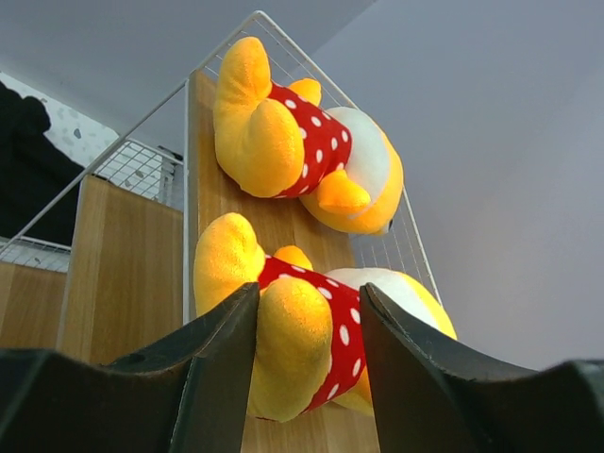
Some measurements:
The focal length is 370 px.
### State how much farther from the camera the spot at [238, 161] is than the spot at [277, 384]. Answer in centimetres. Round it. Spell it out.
eight centimetres

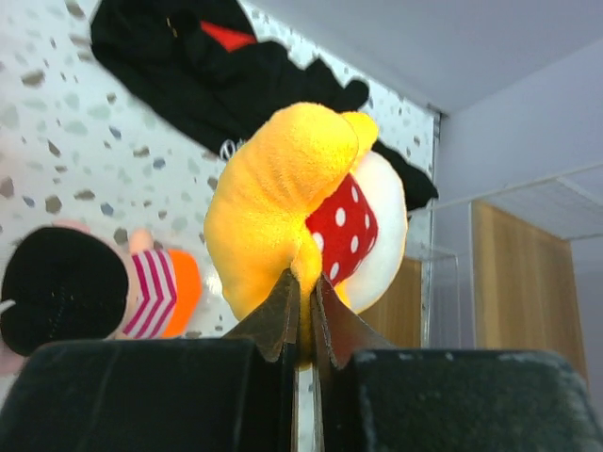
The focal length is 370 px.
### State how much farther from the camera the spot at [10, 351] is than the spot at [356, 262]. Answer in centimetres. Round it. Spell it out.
thirteen centimetres

